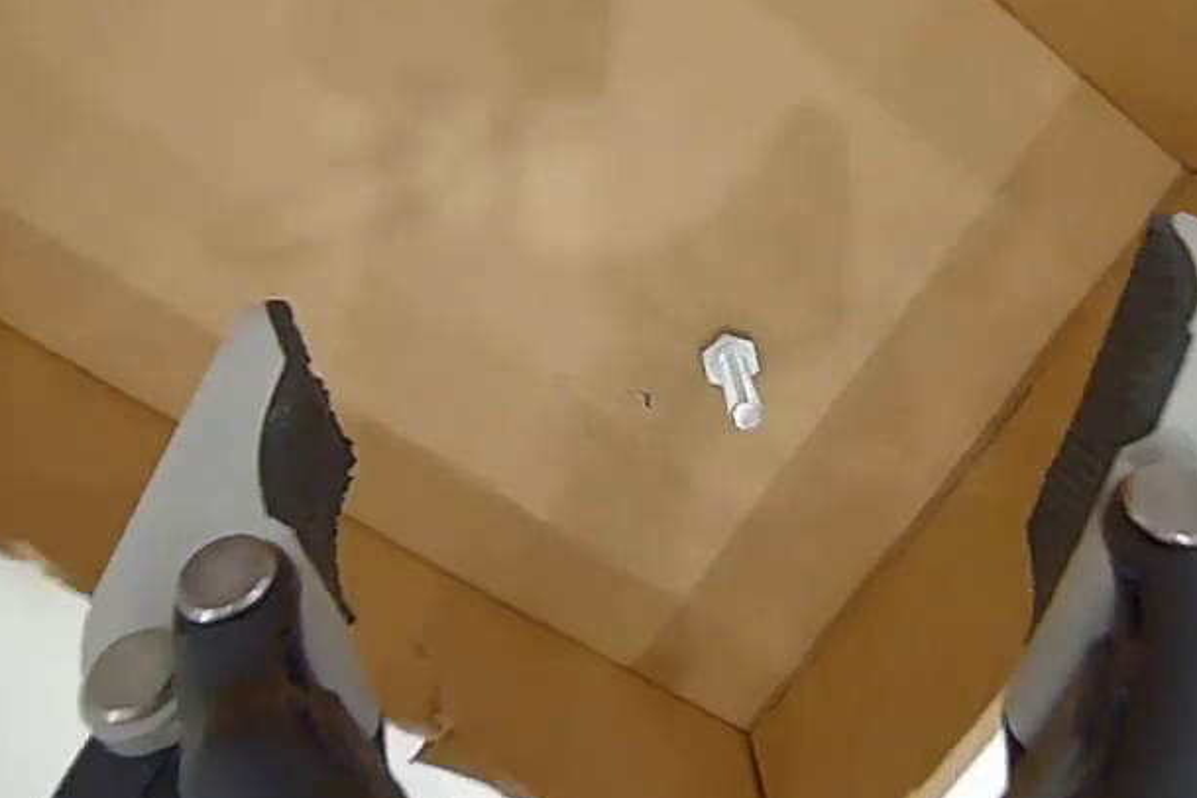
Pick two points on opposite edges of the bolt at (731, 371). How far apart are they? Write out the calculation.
Actual size ≈ 2.6 cm
Edge pixels: (729, 330), (734, 427)
Size in pixels = √((734 − 729)² + (427 − 330)²) = 97 px
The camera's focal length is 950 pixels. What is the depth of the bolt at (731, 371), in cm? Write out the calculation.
Distance = focal length × actual size / size in pixels = 950 × 2.6 / 97 = 25.5 cm
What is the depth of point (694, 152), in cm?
23.3
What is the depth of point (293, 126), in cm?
22.0
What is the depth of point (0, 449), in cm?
18.8
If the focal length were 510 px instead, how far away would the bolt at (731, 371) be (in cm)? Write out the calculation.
Distance = focal length × actual size / size in pixels = 510 × 2.6 / 97 = 13.7 cm
